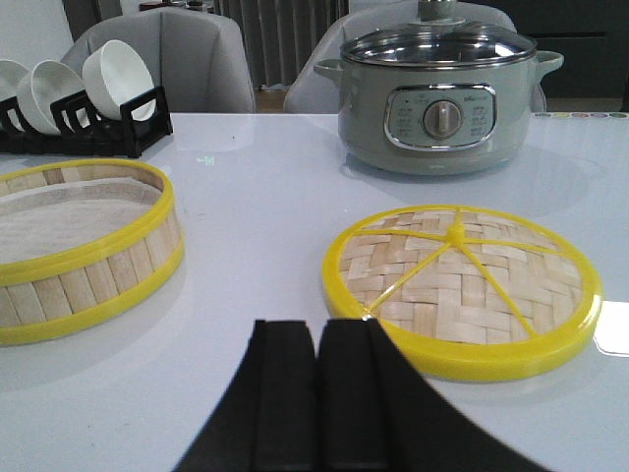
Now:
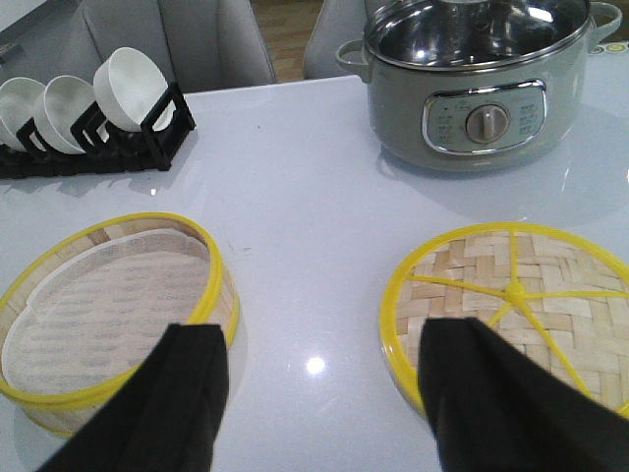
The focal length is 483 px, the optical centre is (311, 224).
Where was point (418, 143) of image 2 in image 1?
[379, 137]
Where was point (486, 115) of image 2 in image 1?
[442, 110]
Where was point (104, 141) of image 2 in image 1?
[83, 126]
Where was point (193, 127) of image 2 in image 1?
[169, 132]
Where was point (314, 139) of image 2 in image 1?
[284, 149]
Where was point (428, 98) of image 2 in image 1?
[392, 92]
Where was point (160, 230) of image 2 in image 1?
[118, 179]
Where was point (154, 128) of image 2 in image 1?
[133, 115]
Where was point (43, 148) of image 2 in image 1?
[19, 126]
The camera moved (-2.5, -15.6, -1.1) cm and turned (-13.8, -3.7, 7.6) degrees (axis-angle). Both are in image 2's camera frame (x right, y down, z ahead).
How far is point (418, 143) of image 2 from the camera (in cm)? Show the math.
In image 1: (379, 137)
Lens distortion: small
With the camera's turn undone = (379, 137) rotated by (13.8, 3.7, -7.6) degrees = (397, -4)
Parallax in y = -4 - 143 = -147 px
Pixels from centre = -4 - 224 = -228 px
Depth = (focal length · move down - pixels from centre · move ahead) / parallax = (483 · (-15.6) - (-228) · (-1.1)) / (-147) = (-7534.8 - 250.8) / (-147) = -7785.6 / (-147) = 53.0 cm
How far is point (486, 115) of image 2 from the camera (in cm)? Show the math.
In image 1: (442, 110)
Lens distortion: small
With the camera's turn undone = (442, 110) rotated by (13.8, 3.7, -7.6) degrees = (464, -48)
Parallax in y = -48 - 115 = -163 px
Pixels from centre = -48 - 224 = -272 px
Depth = (focal length · move down - pixels from centre · move ahead) / parallax = (483 · (-15.6) - (-272) · (-1.1)) / (-163) = (-7534.8 - 299.2) / (-163) = -7834 / (-163) = 48.1 cm
